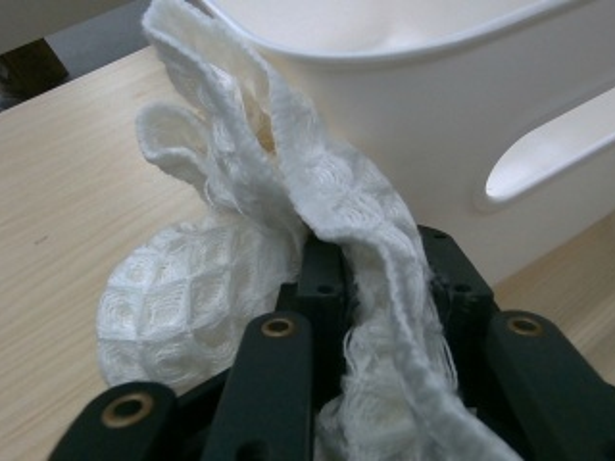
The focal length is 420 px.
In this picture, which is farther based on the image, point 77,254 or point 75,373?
point 77,254

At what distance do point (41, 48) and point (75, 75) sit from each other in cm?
14.6

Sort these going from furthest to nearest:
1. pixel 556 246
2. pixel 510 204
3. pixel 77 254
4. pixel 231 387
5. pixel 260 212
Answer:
pixel 77 254 > pixel 556 246 > pixel 510 204 > pixel 260 212 > pixel 231 387

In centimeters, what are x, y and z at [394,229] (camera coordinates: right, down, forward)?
(1.9, 0.0, 8.8)

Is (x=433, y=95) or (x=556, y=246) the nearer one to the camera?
(x=433, y=95)

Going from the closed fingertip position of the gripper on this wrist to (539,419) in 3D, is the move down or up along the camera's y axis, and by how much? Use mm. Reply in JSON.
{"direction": "down", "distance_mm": 17}

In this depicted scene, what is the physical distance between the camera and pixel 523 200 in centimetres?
16.1

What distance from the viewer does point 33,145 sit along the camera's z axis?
372 mm

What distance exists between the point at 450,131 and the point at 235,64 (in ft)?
0.181

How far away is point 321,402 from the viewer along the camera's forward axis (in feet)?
0.253

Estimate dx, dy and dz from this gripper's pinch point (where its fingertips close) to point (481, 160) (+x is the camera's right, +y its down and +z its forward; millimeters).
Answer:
(30, -27, 1)

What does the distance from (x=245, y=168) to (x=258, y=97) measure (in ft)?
0.065

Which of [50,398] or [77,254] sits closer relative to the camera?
[50,398]

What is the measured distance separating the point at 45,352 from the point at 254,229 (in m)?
0.181

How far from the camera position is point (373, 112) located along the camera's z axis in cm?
9.2

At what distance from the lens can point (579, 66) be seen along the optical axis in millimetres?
97

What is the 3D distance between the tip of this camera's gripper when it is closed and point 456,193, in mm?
36

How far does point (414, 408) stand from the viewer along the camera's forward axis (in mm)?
66

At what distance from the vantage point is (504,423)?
0.062 metres

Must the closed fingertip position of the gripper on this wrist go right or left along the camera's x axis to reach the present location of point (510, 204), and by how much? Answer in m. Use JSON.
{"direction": "right", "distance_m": 0.061}

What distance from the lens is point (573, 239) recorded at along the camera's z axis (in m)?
0.207

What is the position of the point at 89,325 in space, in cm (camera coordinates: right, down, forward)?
(-12.0, 5.3, 24.2)

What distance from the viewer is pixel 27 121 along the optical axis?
40.0 cm

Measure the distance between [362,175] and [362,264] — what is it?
2.1 centimetres

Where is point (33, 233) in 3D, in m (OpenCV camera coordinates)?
(-0.186, 0.002, 0.300)

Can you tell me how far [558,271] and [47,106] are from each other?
17.55 inches

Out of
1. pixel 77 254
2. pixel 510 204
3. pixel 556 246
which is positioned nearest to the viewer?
pixel 510 204
